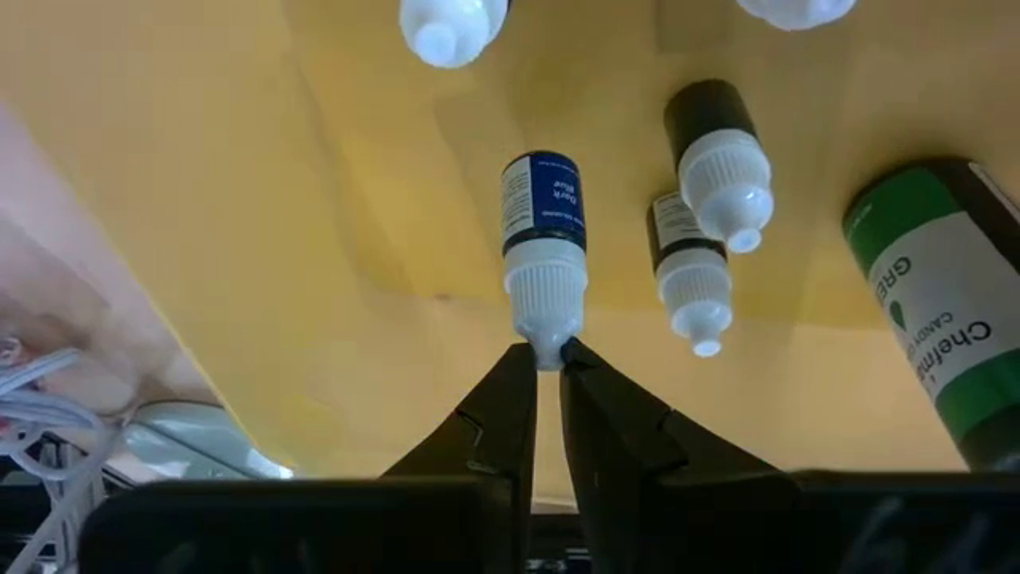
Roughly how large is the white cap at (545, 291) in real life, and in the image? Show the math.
Real size ≈ 2.6 cm
Edge pixels: (545, 239), (545, 369)
Size in the image = 369 - 239 = 130 px
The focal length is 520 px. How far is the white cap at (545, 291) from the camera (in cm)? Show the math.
Depth = focal length · real size / size in the image = 520 · 2.6 / 130 = 10.4 cm
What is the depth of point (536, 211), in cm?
10.8
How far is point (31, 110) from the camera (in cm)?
15.0
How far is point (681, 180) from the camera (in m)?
0.112
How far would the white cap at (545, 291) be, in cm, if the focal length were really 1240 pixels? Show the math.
Depth = focal length · real size / size in the image = 1240 · 2.6 / 130 = 24.8 cm
